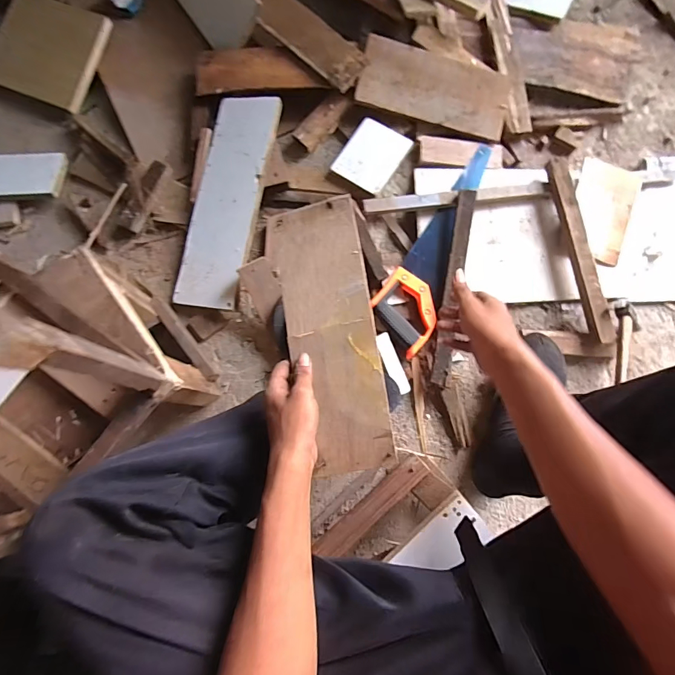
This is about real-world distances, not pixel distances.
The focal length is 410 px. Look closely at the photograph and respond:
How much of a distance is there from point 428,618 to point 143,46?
3.542 ft

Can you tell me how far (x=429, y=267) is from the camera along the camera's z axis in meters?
0.77

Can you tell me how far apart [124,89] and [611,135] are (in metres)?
0.99

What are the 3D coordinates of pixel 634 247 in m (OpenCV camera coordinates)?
(0.572, -0.173, 0.797)

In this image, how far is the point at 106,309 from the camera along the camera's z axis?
0.51 m

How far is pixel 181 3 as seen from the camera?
34.74 inches

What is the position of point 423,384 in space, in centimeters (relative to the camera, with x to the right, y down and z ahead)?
(15.5, 8.6, 74.7)

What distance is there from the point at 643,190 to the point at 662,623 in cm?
80.7

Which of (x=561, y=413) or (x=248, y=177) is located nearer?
(x=561, y=413)

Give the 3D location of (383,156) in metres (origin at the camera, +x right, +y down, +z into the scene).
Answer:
(0.086, -0.340, 0.773)

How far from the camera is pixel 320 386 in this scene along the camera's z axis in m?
0.49

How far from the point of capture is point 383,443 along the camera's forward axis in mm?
460

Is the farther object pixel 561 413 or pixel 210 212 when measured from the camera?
pixel 210 212

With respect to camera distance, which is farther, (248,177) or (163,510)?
(248,177)

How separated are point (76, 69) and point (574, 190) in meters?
1.01

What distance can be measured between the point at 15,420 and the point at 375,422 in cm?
41.0

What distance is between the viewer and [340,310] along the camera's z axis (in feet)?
1.65

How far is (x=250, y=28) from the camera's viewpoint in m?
0.82

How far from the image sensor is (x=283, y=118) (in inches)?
30.73

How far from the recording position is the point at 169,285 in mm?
755

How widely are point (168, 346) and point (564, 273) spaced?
2.432 ft

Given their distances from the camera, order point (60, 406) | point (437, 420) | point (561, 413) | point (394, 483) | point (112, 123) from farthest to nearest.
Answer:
point (112, 123), point (437, 420), point (394, 483), point (60, 406), point (561, 413)

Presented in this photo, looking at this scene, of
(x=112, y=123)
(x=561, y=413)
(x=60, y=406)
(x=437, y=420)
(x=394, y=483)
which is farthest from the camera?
(x=112, y=123)
